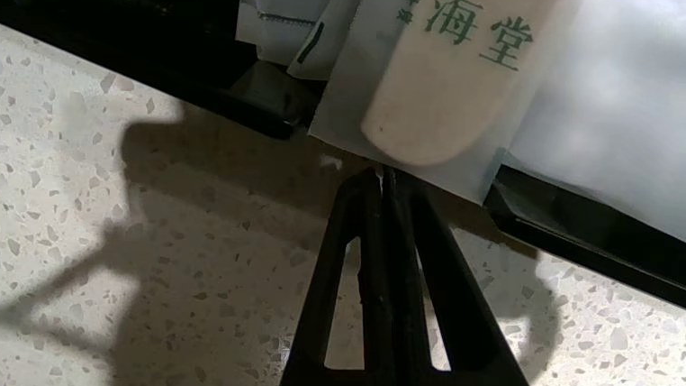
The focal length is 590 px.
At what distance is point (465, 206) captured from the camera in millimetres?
164

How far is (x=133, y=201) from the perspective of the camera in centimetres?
16.6

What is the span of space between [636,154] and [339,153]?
7.4cm

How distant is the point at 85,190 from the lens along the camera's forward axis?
0.165 metres

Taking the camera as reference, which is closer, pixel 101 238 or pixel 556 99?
pixel 556 99

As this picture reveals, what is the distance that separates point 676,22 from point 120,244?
0.148 m

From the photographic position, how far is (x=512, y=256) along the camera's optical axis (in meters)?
0.166

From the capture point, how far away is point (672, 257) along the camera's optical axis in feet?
0.401

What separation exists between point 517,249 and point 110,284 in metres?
0.120

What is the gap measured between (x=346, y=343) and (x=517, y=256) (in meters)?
0.055

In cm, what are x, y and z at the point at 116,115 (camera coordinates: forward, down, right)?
(15.9, -2.1, -6.2)

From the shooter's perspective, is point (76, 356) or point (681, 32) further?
point (76, 356)

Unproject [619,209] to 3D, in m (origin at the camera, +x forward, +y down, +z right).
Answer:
(0.118, 0.003, 0.056)

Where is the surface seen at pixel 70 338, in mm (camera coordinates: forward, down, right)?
(180, 46, -86)

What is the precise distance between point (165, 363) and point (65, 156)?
7.0 cm

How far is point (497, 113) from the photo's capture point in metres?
0.117

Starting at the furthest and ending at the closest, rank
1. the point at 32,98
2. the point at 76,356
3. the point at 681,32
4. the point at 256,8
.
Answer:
1. the point at 76,356
2. the point at 32,98
3. the point at 256,8
4. the point at 681,32

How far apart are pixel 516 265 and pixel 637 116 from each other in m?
0.065

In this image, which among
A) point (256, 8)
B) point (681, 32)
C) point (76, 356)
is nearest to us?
point (681, 32)

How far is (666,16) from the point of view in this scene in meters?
0.110

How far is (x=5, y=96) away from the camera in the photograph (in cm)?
15.8

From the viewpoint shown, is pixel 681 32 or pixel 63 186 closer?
pixel 681 32

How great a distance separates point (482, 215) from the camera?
165mm
